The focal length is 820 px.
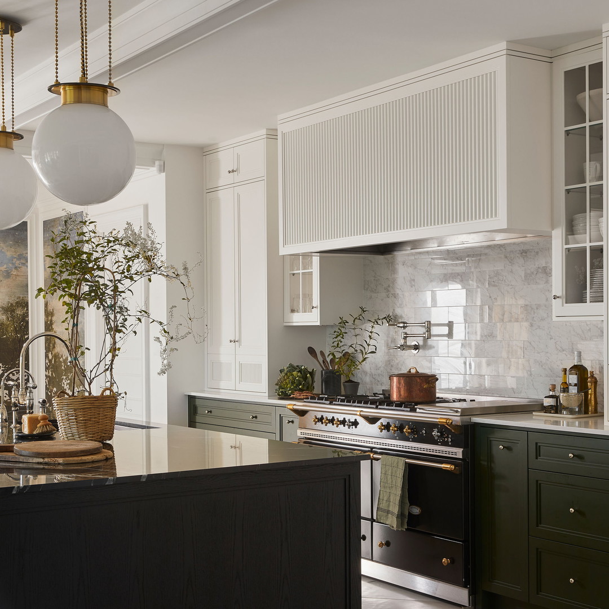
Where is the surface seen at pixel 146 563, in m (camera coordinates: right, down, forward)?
(-0.45, 0.73, 2.32)

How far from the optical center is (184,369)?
6207 millimetres

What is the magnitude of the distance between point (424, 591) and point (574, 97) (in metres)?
2.66

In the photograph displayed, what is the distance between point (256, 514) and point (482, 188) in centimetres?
228

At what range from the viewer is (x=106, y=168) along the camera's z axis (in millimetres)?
2246

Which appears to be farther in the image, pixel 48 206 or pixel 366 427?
pixel 48 206

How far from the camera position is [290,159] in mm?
5383

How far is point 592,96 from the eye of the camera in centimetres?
400

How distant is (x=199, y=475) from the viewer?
2.37m

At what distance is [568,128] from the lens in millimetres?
4098

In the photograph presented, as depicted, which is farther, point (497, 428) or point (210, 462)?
point (497, 428)

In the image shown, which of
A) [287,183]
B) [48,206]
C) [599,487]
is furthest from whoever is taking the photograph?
[48,206]

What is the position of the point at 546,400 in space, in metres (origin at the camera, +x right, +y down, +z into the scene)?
(1.24, 0.49, 4.21)

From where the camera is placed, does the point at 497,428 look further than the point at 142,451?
Yes

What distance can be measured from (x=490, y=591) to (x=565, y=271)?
1.62m

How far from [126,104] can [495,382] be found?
2813 millimetres

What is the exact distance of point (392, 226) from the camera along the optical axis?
465 cm

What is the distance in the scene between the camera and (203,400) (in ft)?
19.8

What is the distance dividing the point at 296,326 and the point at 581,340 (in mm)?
2189

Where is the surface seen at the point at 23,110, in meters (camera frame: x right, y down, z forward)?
(-1.74, -1.20, 5.09)

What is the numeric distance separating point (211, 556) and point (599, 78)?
117 inches

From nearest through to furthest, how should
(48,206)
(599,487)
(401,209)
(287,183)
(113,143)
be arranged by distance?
(113,143)
(599,487)
(401,209)
(287,183)
(48,206)

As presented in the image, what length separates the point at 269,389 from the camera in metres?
5.69
